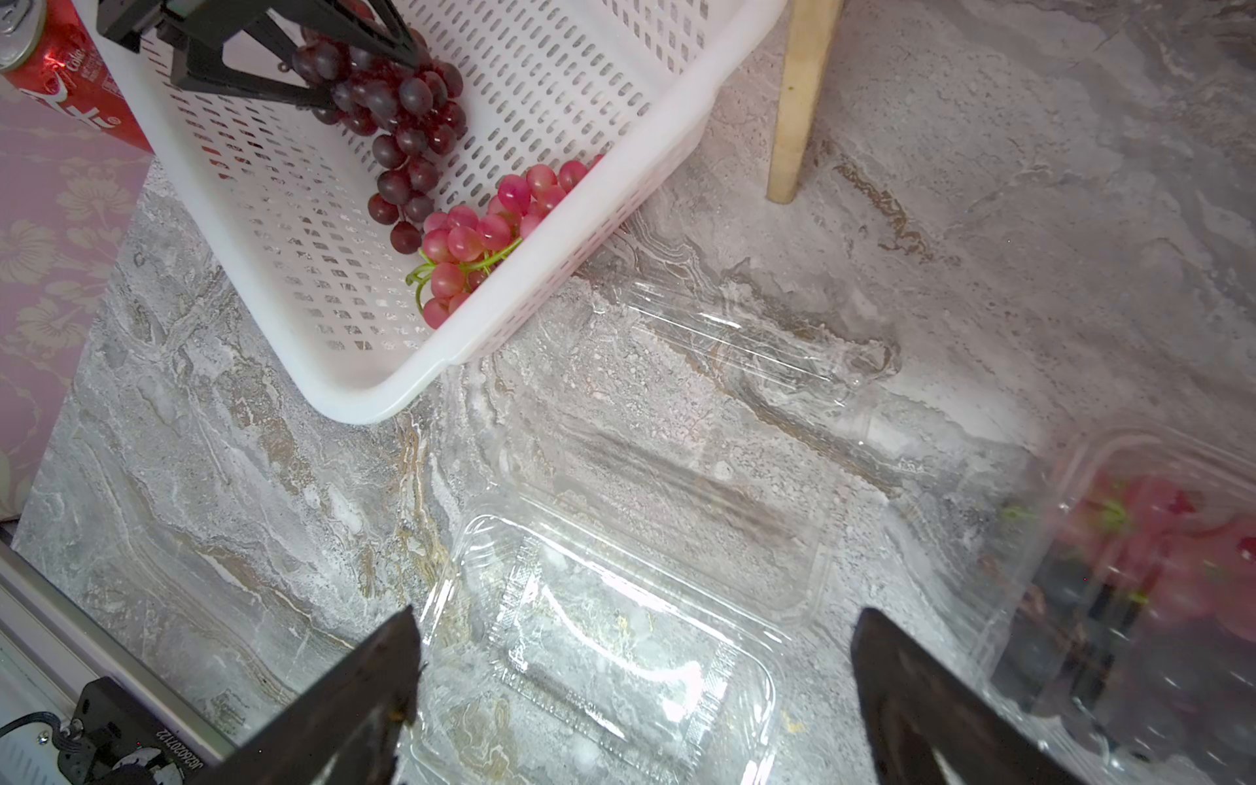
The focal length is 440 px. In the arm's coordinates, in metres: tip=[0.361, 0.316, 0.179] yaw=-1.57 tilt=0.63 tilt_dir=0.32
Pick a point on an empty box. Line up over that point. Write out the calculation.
Empty box: pixel (597, 686)
Spot straight below the gripper: (693, 520)
Gap right in the picture ~ -0.057 m
Gap up in the picture ~ -0.092 m
Picture right, in the arm's axes = (cos(yaw), sin(yaw)) = (cos(-1.57), sin(-1.57)) = (0.001, -1.000)
Picture up, in the arm's axes = (-sin(yaw), cos(yaw)) = (1.000, 0.001)
Move = gap right * picture right + gap up * picture up = -0.057 * (0.001, -1.000) + (-0.092) * (1.000, 0.001) = (-0.092, 0.057) m
Goal = tip + move = (0.361, 0.316) + (-0.092, 0.057) = (0.269, 0.373) m
Distance to move = sqrt((-0.092)**2 + 0.057**2) = 0.108 m
Lined up to begin with (within 0.02 m)? 0.108 >= 0.02, so no
